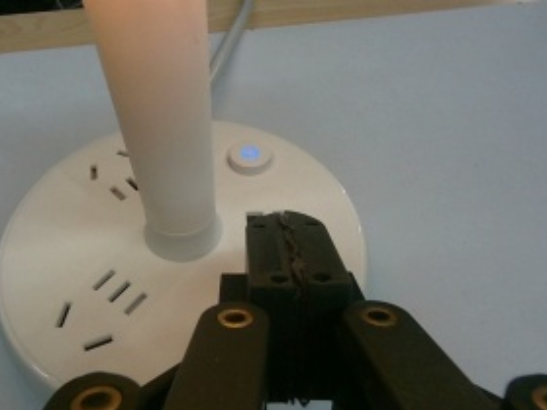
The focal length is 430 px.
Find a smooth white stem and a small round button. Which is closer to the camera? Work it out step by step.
Smooth white stem: pixel (149, 32), depth ≈ 7.4 cm
Small round button: pixel (248, 155), depth ≈ 15.2 cm
Compare the depths: 7.4 < 15.2
Answer: smooth white stem
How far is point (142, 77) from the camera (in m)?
0.082
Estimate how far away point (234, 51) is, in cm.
25.6
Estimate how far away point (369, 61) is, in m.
0.251
